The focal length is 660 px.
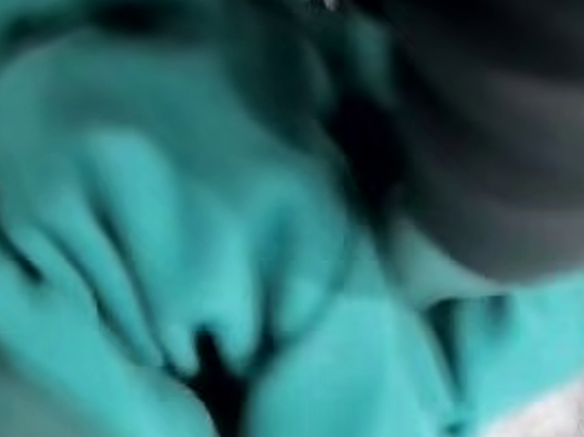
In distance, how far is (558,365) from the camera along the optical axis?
138 millimetres

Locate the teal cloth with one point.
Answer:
(230,358)

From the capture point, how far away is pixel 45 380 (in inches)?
3.41

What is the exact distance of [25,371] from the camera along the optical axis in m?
0.083

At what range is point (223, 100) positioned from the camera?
0.356 ft

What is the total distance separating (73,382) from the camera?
0.299 ft

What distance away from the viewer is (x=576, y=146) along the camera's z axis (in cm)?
10.3

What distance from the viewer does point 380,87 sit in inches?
3.86
